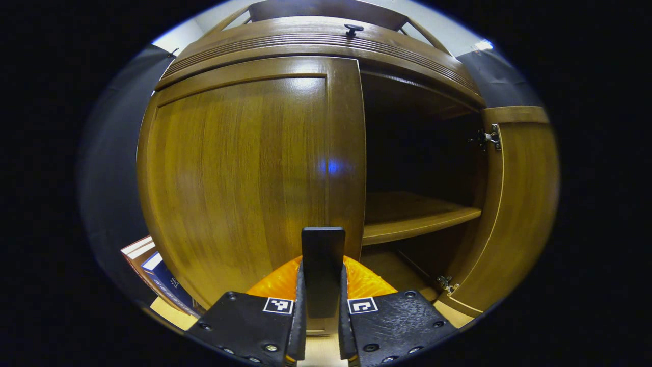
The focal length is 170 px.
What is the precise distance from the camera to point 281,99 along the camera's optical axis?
115 mm

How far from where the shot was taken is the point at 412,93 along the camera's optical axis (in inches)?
6.87

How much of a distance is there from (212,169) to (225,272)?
0.132 metres

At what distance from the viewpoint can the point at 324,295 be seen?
104mm

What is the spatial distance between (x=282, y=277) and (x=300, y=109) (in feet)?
0.477

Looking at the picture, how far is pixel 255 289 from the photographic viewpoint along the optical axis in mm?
75

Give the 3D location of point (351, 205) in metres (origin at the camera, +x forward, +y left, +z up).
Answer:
(0.136, -0.022, -0.019)

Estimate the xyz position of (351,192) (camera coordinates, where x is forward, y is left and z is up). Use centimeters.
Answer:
(13.4, -2.2, -0.6)

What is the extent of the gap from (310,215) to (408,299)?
0.106 metres

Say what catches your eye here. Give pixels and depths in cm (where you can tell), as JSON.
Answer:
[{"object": "hinges", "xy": [489, 137]}, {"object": "flat dark handle", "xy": [322, 255], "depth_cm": 10.5}]

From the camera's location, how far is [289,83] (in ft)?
0.373

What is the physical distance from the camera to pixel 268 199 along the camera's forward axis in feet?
0.429

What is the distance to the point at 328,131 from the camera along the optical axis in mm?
125

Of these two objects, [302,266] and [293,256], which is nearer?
[302,266]

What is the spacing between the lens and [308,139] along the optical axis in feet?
0.410

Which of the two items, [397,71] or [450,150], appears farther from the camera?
[450,150]

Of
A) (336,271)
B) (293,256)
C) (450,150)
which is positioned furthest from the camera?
(450,150)

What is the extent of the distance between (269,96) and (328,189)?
0.105 metres
